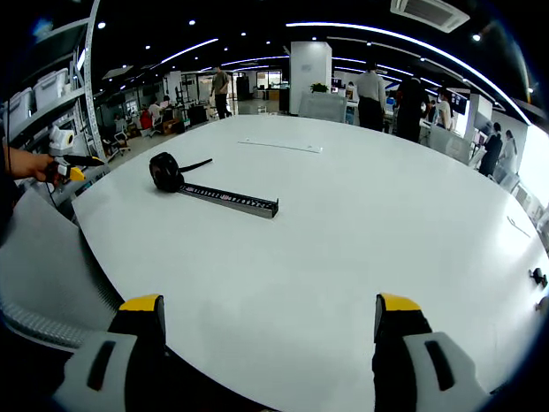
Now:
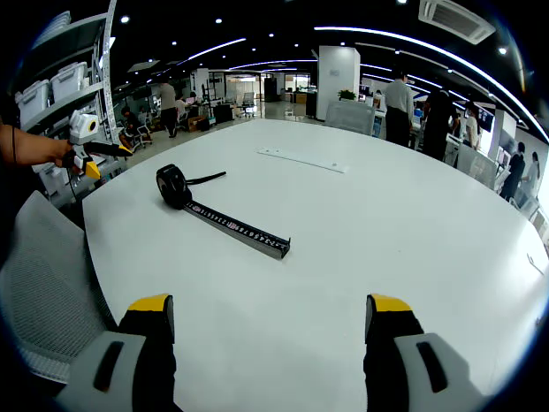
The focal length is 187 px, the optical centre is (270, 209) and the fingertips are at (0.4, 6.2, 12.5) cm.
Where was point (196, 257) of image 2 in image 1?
[195, 226]
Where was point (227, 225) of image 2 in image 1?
[220, 198]
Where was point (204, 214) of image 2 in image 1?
[198, 192]
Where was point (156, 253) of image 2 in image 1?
[155, 229]
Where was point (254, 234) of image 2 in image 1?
[245, 201]
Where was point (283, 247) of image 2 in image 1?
[273, 207]
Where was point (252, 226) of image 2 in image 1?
[243, 195]
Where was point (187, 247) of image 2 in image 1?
[186, 220]
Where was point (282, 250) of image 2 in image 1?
[272, 210]
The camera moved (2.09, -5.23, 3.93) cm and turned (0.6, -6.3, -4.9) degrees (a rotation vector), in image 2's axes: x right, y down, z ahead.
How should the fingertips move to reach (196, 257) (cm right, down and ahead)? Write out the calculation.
In image 1: (195, 226)
Lens distortion: too large to triangulate
Depth ~ 26.8 cm
Right of the camera ~ -11.5 cm
Down from the camera ~ 7.5 cm
From the fingertips = (right, down, depth) - fingertips = (-11.5, 7.5, 26.8) - (0.4, 6.2, 12.5) = (-11.9, 1.3, 14.3) cm
Is that point where the fingertips would close? no
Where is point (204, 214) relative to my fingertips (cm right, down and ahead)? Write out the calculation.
In image 1: (198, 192)
Lens distortion: too large to triangulate
Depth ~ 34.1 cm
Right of the camera ~ -12.6 cm
Down from the camera ~ 0.9 cm
From the fingertips = (right, down, depth) - fingertips = (-12.6, 0.9, 34.1) - (0.4, 6.2, 12.5) = (-13.0, -5.3, 21.6) cm
Is that point where the fingertips would close? no
